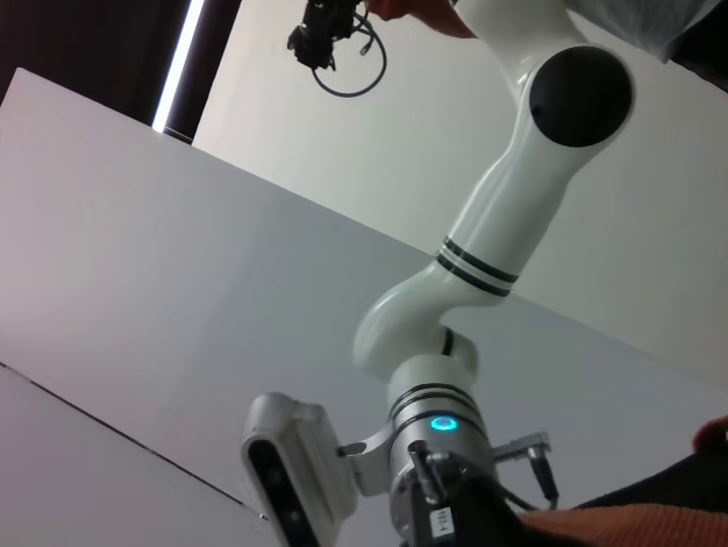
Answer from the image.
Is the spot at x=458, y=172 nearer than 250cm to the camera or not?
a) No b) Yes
b
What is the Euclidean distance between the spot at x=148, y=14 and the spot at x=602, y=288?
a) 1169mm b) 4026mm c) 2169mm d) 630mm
c
